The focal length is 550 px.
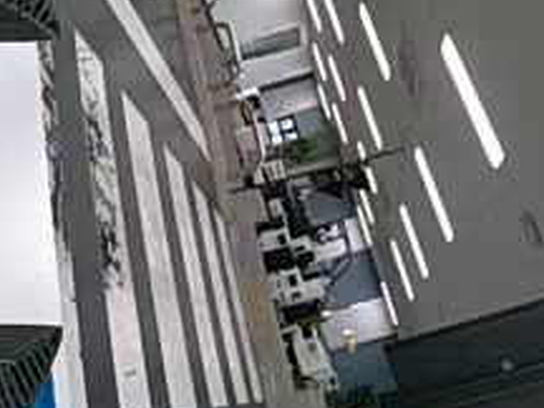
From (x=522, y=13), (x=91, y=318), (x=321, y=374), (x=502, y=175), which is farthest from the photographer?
(x=321, y=374)

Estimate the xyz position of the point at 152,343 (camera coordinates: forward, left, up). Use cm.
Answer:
(316.9, 69.3, -80.5)

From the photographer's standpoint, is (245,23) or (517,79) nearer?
(517,79)

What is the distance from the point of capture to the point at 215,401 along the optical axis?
4.221 meters

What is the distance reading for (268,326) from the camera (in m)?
7.479

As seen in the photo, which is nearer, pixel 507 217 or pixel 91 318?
pixel 91 318

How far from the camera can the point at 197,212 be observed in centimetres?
549.6

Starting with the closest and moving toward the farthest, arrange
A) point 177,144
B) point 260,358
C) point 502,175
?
1. point 502,175
2. point 177,144
3. point 260,358

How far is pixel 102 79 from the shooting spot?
356.3 centimetres

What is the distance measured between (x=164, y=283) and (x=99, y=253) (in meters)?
1.039

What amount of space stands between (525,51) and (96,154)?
9.364 ft

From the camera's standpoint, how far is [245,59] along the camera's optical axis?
25.535ft

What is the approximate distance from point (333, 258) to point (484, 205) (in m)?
3.706

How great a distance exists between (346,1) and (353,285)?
4.395 m

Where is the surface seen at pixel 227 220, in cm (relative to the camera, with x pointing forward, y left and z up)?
(717.3, 58.4, -21.0)

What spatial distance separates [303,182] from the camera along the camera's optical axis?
7.660 meters

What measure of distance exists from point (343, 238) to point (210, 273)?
150.16 inches

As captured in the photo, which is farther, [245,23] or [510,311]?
[245,23]

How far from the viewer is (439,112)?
5.826 metres

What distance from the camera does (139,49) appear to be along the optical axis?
16.014 ft

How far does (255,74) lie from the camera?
25.674 ft

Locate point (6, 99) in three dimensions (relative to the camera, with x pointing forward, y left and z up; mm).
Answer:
(627, 313, 123)

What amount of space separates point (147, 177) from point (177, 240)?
0.656 m
